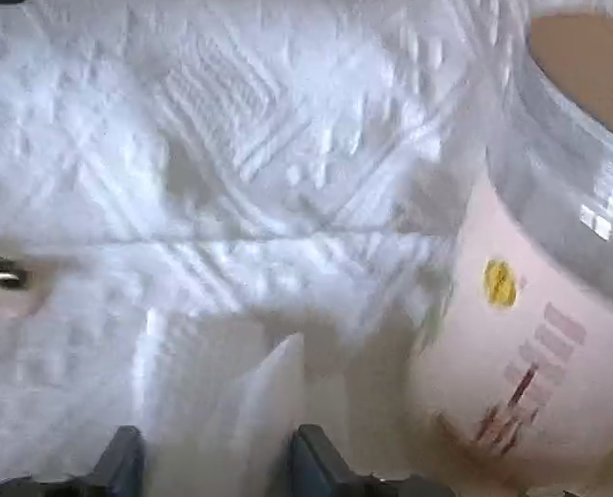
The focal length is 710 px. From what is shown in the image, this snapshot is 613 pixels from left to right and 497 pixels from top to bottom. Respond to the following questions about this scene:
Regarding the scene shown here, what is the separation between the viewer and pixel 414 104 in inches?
9.75

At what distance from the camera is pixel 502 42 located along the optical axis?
0.257m

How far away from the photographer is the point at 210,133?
0.228 m

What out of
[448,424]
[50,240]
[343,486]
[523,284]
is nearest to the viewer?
[343,486]

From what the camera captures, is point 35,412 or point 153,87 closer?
point 35,412

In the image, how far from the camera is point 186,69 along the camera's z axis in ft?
0.754

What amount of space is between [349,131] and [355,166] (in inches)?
0.51

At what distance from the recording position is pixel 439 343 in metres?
0.167

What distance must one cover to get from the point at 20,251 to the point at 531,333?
0.489 ft

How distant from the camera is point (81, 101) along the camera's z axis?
22.0 cm

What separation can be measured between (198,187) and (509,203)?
0.376 feet

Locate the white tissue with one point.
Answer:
[259,409]

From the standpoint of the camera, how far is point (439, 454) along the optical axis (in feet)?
0.561

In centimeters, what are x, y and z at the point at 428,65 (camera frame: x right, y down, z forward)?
(4.5, -6.6, 24.8)

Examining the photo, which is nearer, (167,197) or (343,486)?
(343,486)

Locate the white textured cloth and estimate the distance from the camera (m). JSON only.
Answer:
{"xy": [213, 52], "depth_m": 0.232}

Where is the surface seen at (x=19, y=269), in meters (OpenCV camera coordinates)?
(-0.084, 0.006, 0.195)

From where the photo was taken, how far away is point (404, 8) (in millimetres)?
243

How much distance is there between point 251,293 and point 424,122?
94mm
